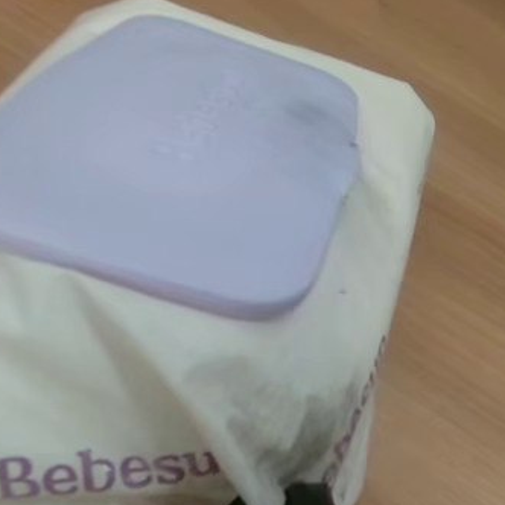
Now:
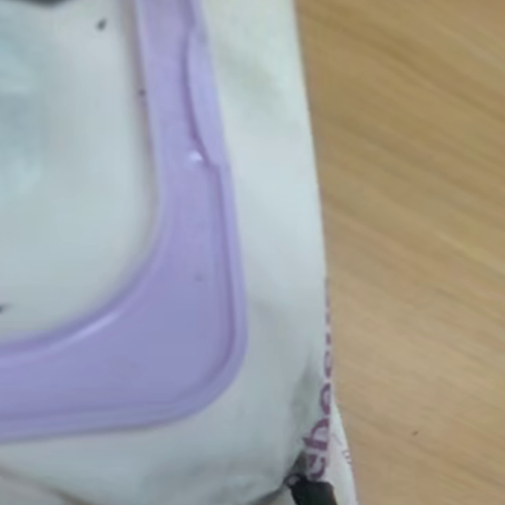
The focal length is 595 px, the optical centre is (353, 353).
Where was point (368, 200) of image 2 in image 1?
[458, 355]
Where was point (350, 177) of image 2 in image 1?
[444, 334]
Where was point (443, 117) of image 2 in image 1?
out of view
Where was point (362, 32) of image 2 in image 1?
[456, 214]
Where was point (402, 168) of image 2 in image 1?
[487, 329]
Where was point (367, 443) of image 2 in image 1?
out of view
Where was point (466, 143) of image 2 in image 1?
out of view
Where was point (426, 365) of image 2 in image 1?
out of view
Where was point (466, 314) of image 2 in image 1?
out of view
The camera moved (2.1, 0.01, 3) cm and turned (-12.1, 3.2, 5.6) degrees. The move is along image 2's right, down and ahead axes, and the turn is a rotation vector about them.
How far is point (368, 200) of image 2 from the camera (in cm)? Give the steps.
Match in image 1: (458, 355)
Lens distortion: small
With the camera's turn undone = (458, 355) rotated by (12.1, -3.2, -5.6) degrees = (419, 219)
Shift in x = 419 - 368 = 51 px
Pixels from centre = 419 - 353 = 66 px
Depth = (focal length * move right - pixels from centre * move ahead) / shift = (595 * 2.1 - 66 * 3) / 51 = (1249.5 - 198) / 51 = 1051.5 / 51 = 20.6 cm
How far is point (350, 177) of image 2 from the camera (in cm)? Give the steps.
Match in image 1: (444, 334)
Lens distortion: small
With the camera's turn undone = (444, 334) rotated by (12.1, -3.2, -5.6) degrees = (404, 199)
Shift in x = 404 - 350 = 54 px
Pixels from centre = 404 - 353 = 51 px
Depth = (focal length * move right - pixels from centre * move ahead) / shift = (595 * 2.1 - 51 * 3) / 54 = (1249.5 - 153) / 54 = 1096.5 / 54 = 20.3 cm
